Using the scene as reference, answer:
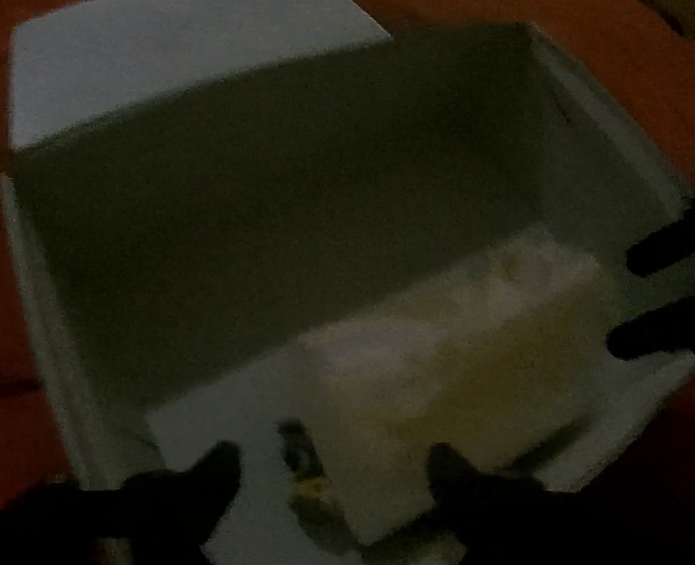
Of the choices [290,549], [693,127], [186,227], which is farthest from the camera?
[693,127]

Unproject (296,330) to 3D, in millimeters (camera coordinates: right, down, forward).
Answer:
(-31, 30, 293)

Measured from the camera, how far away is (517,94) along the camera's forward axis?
1.106 ft

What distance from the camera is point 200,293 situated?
0.30 metres

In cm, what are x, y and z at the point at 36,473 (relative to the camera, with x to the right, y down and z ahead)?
(-20.1, 11.5, 24.0)

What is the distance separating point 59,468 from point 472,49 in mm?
399

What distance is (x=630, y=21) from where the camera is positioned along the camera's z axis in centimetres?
59.5

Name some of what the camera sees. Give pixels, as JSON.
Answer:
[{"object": "pale tissue pack", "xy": [455, 370]}]

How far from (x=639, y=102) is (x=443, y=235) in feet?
1.24

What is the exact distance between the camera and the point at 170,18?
1.320 ft

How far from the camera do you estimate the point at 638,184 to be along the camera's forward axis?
27.5cm

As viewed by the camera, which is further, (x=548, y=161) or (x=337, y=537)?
(x=548, y=161)

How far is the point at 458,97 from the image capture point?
13.82 inches

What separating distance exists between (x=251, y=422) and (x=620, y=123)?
1.033ft

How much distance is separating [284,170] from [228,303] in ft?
0.32

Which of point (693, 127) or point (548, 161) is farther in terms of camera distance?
point (693, 127)

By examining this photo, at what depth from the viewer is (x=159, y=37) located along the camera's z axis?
1.267 feet

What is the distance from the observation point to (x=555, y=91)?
1.012 feet
